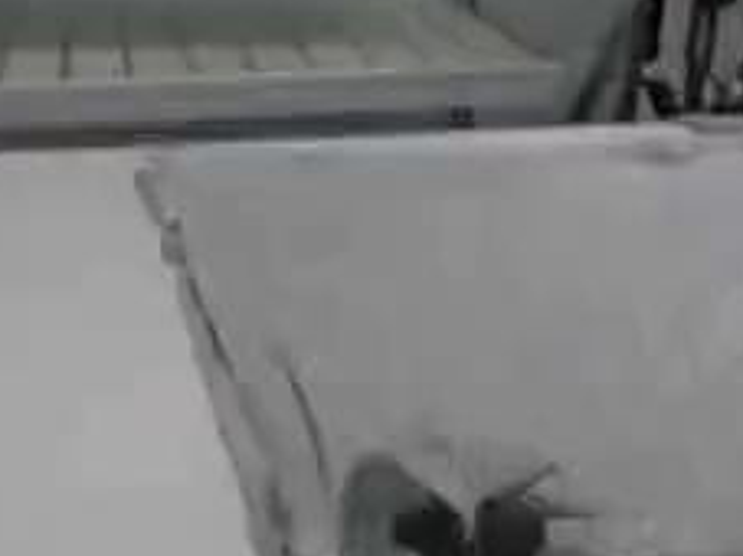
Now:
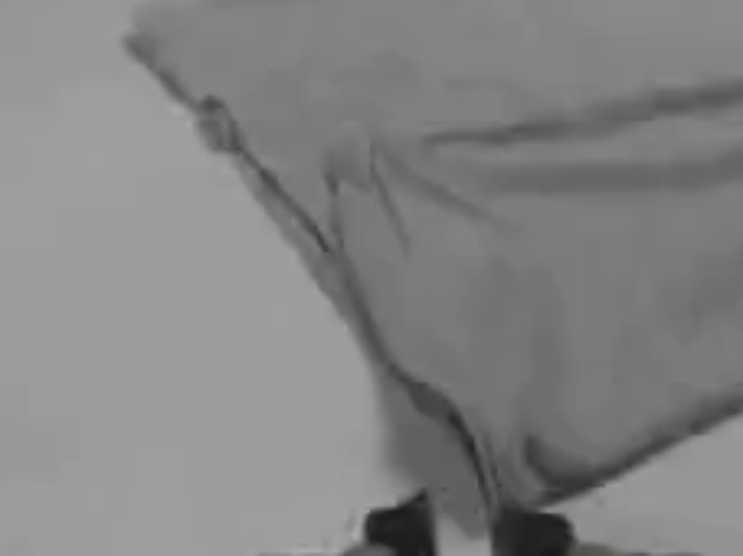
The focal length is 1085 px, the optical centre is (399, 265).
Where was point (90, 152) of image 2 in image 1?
[137, 409]
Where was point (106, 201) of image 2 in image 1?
[142, 475]
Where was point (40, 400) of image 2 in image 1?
out of view
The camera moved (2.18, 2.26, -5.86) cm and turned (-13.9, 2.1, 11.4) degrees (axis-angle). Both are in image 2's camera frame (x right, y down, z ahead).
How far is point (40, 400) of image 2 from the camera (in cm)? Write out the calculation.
In image 1: out of view, so can't triangulate
Depth by eye ≈ 31.4 cm
